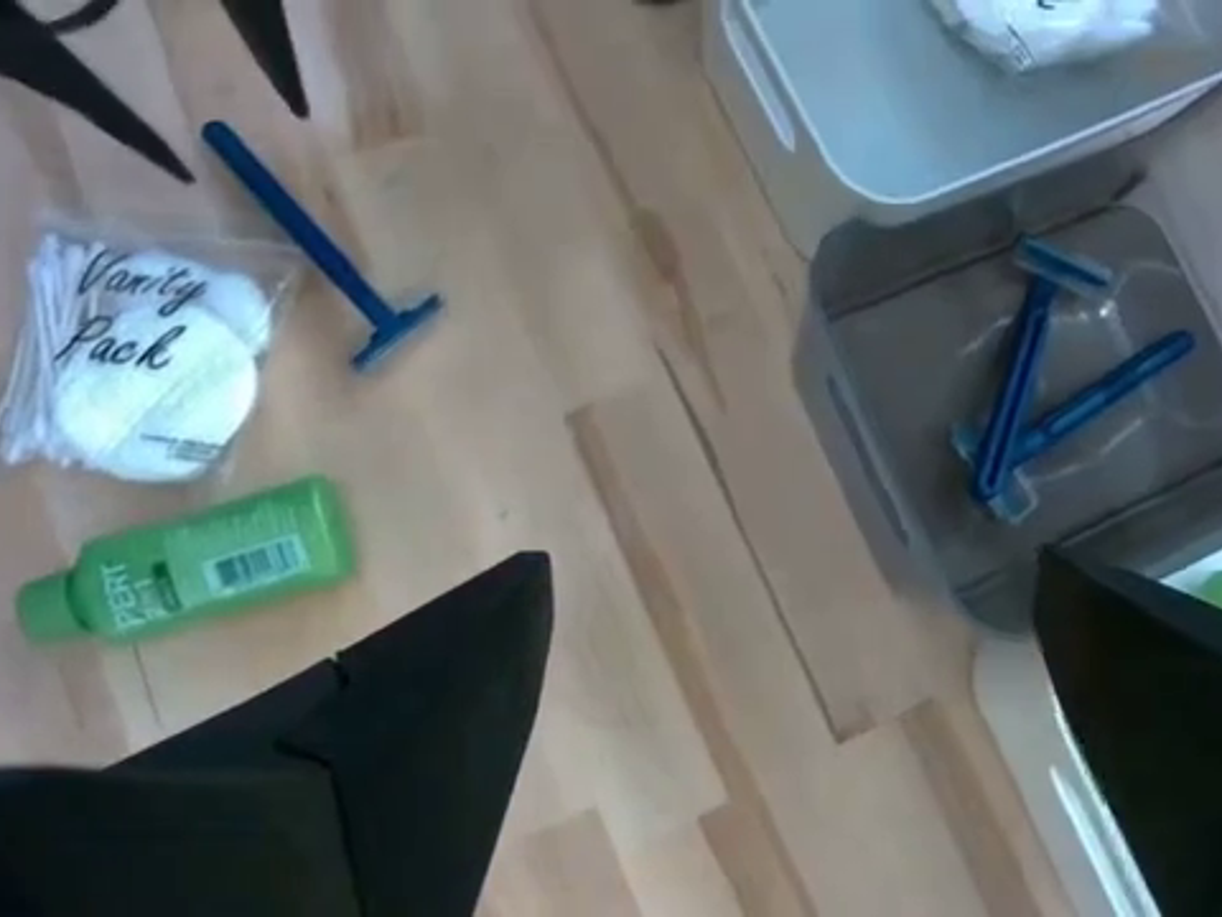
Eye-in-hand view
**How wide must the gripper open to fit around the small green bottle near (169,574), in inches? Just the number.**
1.3

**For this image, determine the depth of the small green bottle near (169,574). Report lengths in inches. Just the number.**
10.4

